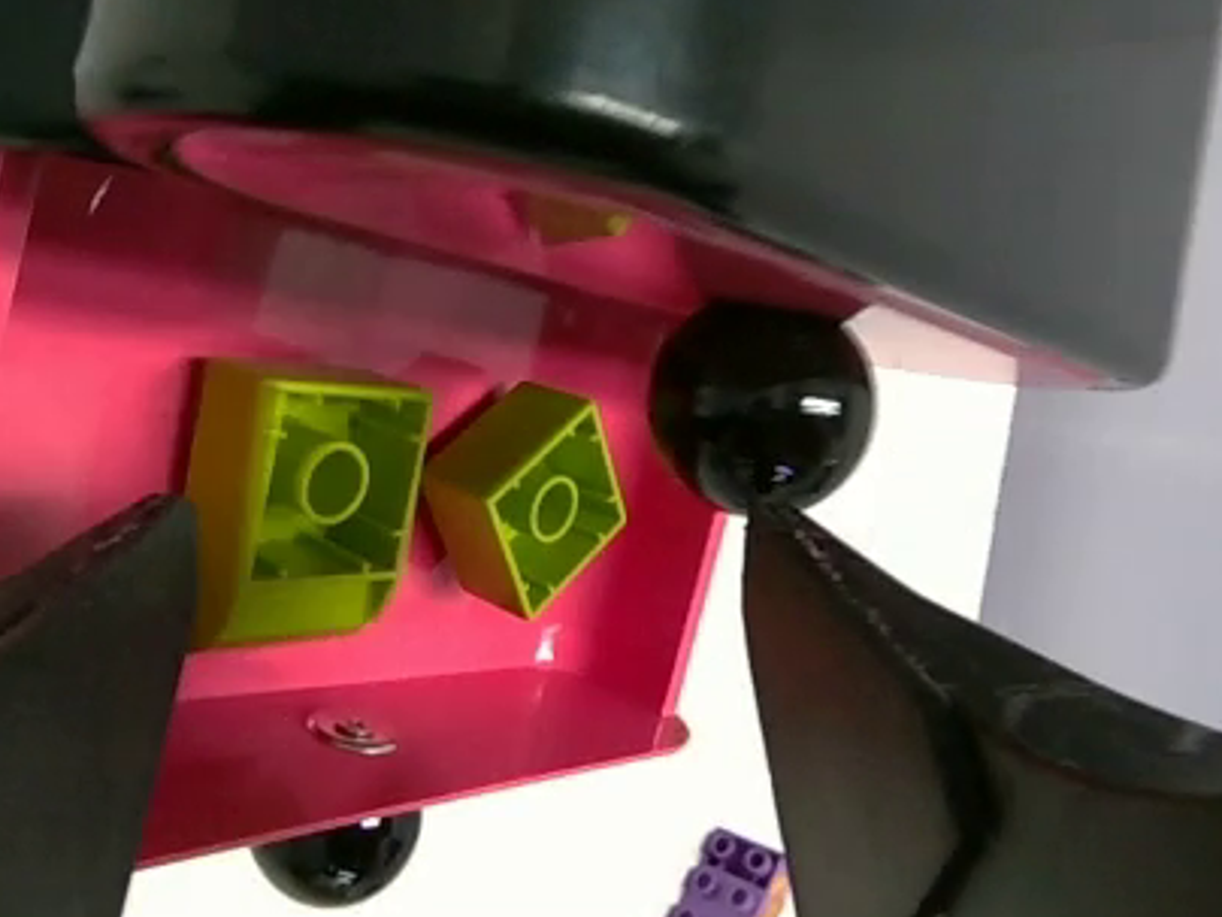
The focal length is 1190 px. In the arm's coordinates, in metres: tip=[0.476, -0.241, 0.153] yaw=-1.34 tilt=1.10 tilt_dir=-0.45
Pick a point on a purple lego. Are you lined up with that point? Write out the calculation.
Purple lego: pixel (718, 912)
Going straight down, the gripper lands at: (238, 482)
Gap right in the image ≈ 0.273 m
Gap up in the image ≈ -0.219 m
Image right, in the arm's axes = (cos(yaw), sin(yaw)) = (cos(-1.34), sin(-1.34)) = (0.229, -0.973)
Image up, in the arm's axes = (-sin(yaw), cos(yaw)) = (0.973, 0.229)
Move = gap right * image right + gap up * image up = 0.273 * (0.229, -0.973) + (-0.219) * (0.973, 0.229) = (-0.151, -0.316) m
Goal = tip + move = (0.476, -0.241) + (-0.151, -0.316) = (0.325, -0.557) m
Distance to move = sqrt((-0.151)^2 + (-0.316)^2) = 0.350 m
Lined up (within 0.02 m)? 0.350 >= 0.02, so no
